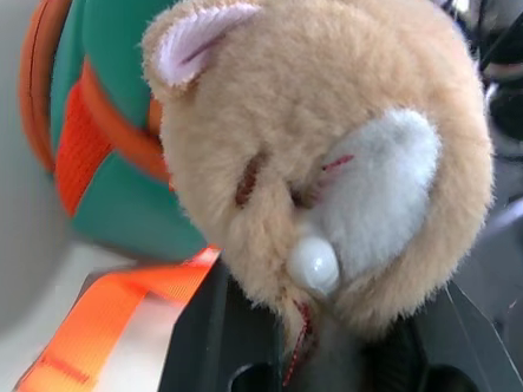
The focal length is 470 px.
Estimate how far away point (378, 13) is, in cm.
6.7
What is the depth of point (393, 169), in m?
0.061
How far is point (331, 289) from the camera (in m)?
0.064
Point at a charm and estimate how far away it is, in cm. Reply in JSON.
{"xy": [318, 143], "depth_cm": 6.5}
